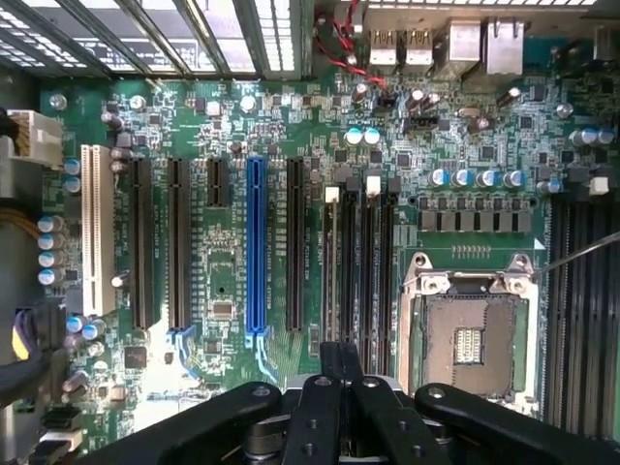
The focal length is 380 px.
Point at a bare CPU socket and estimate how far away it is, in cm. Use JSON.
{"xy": [470, 329], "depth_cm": 20.8}
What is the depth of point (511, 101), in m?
0.196
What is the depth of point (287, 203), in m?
0.202
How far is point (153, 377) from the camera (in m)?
0.208
